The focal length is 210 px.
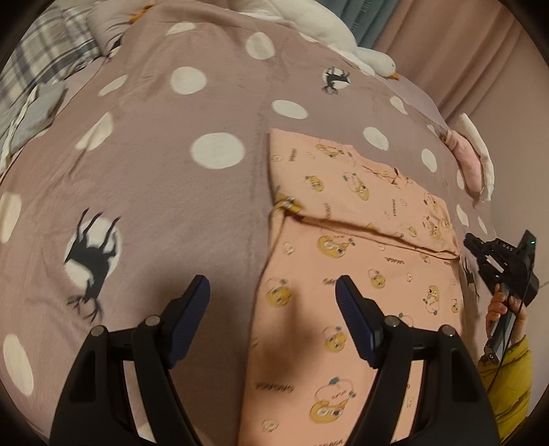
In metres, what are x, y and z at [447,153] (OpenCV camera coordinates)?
(0.531, -0.220, 0.457)

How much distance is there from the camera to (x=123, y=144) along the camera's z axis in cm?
20.1

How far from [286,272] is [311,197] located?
89 mm

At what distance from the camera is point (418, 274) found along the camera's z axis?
23.3 centimetres

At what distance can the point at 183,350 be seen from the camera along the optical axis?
0.070m

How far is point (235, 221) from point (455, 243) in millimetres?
404

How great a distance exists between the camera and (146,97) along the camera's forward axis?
0.792 feet

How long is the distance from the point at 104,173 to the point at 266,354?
0.807 feet

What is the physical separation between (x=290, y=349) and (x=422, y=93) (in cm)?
134.7

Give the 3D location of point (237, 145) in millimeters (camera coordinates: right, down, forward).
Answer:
(-48, -102, 255)

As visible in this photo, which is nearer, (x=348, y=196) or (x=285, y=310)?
(x=285, y=310)

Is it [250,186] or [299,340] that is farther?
[250,186]

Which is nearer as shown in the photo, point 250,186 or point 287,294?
point 287,294

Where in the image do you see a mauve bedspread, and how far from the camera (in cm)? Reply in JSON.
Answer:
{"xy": [172, 192], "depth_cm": 19.3}

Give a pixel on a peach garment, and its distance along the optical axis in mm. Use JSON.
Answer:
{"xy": [361, 260], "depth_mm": 217}

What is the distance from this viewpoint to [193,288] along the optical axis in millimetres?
97

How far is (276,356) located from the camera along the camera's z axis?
14.4 cm

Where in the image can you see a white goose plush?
(343, 30)

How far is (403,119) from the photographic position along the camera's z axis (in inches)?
16.79

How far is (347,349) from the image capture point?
0.529 ft
